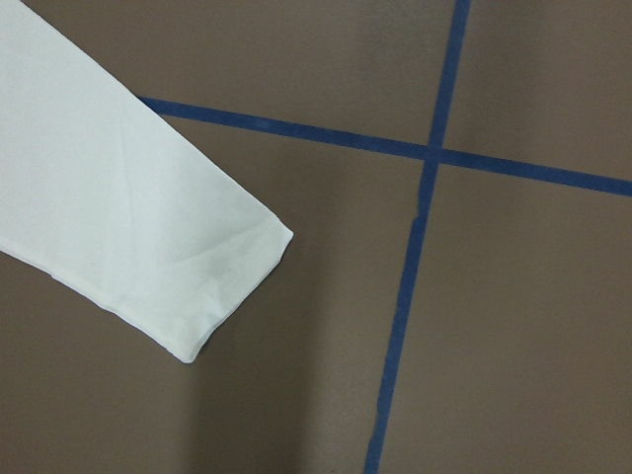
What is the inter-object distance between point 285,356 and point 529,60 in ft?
0.865

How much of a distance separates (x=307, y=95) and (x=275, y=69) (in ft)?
0.097

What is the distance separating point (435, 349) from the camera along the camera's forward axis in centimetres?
31.9

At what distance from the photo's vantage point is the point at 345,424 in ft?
1.069

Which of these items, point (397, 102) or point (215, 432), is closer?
point (397, 102)

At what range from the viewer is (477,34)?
1.008 ft

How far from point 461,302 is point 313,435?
0.142 m

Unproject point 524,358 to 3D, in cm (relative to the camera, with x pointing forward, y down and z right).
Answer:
(31.4, 8.5, 14.3)

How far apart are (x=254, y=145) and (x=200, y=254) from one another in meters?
0.087

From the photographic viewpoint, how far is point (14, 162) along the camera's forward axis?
0.339 m

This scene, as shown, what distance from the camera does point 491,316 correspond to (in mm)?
314

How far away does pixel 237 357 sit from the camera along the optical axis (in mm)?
332

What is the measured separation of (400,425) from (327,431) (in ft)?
0.171

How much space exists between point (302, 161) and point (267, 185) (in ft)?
0.100

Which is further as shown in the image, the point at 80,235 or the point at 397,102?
the point at 80,235

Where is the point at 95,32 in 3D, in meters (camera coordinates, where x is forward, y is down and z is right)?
(0.332, -0.148, -0.162)

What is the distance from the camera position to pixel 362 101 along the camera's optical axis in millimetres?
316

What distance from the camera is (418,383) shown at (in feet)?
1.052

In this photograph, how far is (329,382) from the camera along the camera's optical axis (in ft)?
1.070

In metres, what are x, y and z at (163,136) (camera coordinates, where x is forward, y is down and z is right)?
(0.328, -0.071, -0.111)
